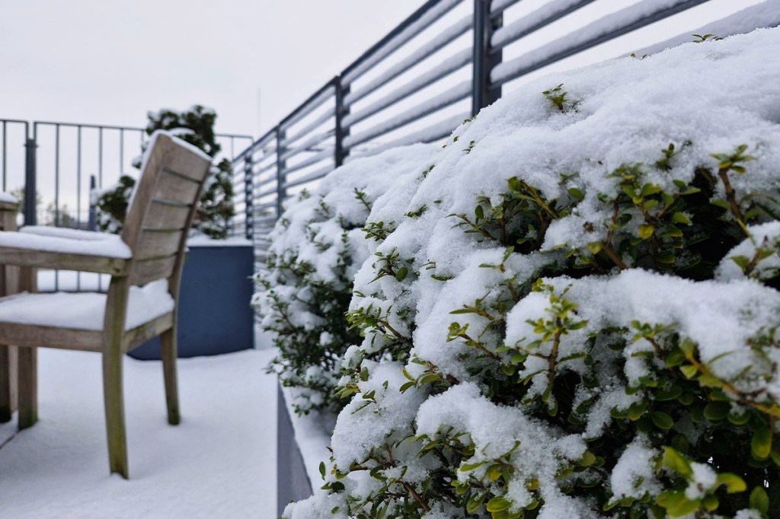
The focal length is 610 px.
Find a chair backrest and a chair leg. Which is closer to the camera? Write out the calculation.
Chair backrest: pixel (164, 207), depth ≈ 201.1 cm
Chair leg: pixel (116, 412), depth ≈ 182.0 cm
Compare the depths: 182.0 < 201.1
Closer to the camera: chair leg
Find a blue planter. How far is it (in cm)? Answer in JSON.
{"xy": [212, 301], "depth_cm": 347.0}
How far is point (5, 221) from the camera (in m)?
2.185
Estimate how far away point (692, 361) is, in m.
0.645
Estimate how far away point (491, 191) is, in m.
0.798
